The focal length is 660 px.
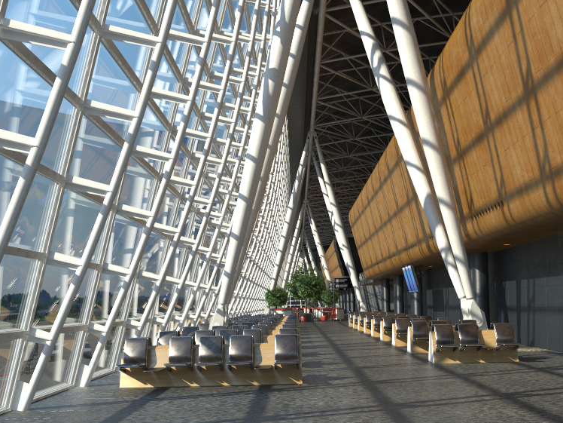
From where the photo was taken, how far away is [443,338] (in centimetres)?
1471

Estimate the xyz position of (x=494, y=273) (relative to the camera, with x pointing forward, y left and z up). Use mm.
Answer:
(22698, -7349, -2124)

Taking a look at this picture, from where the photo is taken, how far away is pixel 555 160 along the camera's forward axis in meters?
12.5

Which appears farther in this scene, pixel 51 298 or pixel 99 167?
pixel 99 167

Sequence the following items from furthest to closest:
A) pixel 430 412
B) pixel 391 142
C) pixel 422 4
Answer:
pixel 422 4 → pixel 391 142 → pixel 430 412

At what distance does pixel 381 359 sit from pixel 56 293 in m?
8.60

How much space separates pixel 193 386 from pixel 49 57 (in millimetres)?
5923

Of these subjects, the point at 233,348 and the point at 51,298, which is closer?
the point at 51,298

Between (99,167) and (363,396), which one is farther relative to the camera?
(99,167)

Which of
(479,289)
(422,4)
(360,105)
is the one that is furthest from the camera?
(360,105)

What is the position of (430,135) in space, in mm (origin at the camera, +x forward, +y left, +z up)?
(18855, -4158, 2103)

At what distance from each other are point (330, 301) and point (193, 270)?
39.7 meters

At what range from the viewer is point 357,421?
7.64m

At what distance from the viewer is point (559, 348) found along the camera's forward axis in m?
17.0

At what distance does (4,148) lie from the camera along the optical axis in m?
7.64

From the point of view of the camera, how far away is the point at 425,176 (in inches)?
847

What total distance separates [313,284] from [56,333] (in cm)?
4257

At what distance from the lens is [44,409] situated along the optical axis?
917cm

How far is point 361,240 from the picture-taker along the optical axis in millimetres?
44447

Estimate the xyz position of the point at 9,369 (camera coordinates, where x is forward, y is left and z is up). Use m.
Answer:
(9.08, 3.79, -2.19)

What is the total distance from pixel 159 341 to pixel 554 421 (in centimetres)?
942

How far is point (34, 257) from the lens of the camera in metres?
9.01

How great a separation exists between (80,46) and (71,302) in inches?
152
